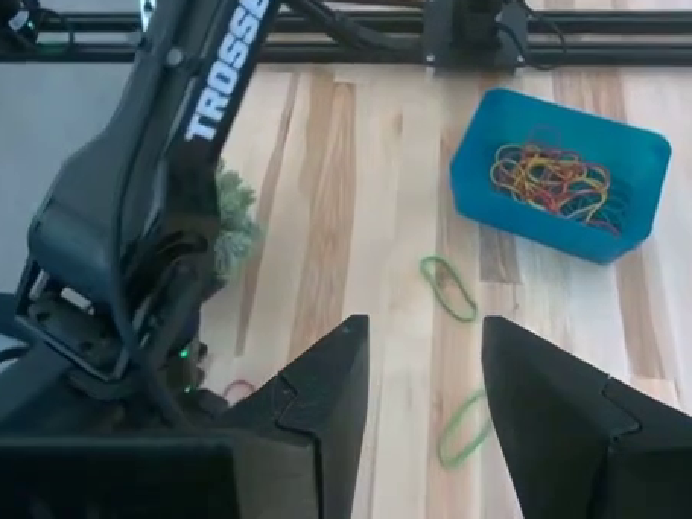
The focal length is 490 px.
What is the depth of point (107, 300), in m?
0.226
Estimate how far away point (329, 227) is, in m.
0.519
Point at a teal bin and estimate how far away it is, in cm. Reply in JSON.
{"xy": [516, 117], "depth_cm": 52.2}
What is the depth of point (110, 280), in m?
0.218
